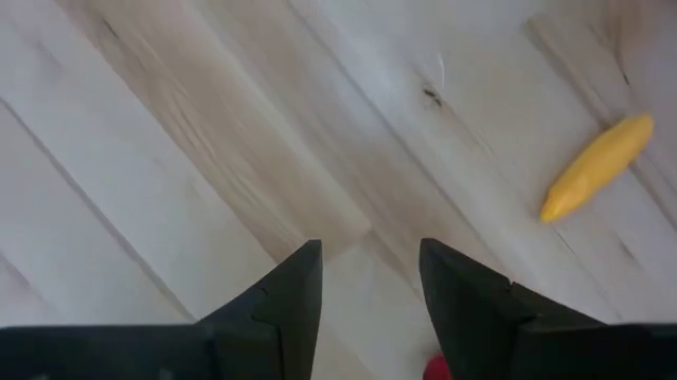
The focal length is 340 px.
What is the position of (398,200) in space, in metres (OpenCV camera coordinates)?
(0.027, 0.005, 0.155)

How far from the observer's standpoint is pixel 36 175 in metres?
0.147

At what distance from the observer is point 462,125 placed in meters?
0.156

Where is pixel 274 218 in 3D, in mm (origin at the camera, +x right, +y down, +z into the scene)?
(-28, 13, 153)

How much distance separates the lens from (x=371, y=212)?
0.155m

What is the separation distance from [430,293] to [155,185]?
0.402ft

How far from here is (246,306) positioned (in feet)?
0.210

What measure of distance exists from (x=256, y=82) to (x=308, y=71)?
2.3 centimetres

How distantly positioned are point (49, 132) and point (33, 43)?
0.124 feet

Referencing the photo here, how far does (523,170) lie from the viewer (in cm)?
15.8

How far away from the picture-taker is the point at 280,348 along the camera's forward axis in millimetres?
58

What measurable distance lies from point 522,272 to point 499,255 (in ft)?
0.046

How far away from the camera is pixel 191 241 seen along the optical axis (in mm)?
151

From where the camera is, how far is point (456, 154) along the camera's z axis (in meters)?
0.157

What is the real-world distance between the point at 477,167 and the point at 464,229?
0.094 ft

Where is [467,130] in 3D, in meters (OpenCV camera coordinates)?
(0.059, -0.027, 0.157)

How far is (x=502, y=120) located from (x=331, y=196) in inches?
3.39

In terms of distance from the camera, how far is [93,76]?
14.8 cm
